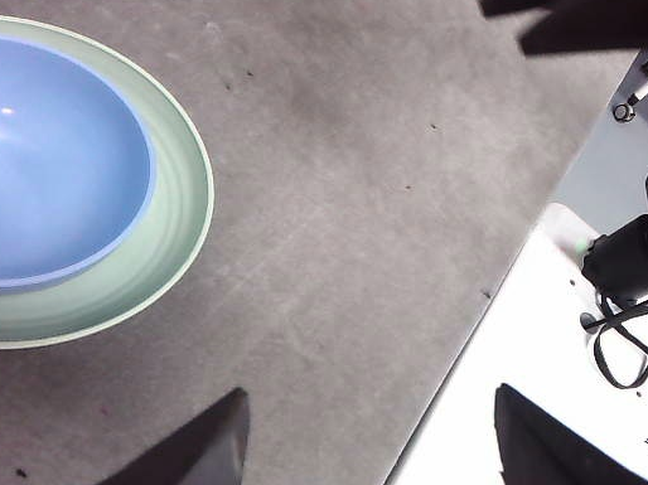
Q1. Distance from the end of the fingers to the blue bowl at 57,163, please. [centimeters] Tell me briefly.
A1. My estimate: 26 cm.

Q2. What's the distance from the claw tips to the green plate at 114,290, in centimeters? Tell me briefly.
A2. That's about 21 cm.

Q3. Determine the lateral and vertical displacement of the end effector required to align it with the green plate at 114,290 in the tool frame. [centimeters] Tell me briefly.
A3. Move 13 cm left and 4 cm down.

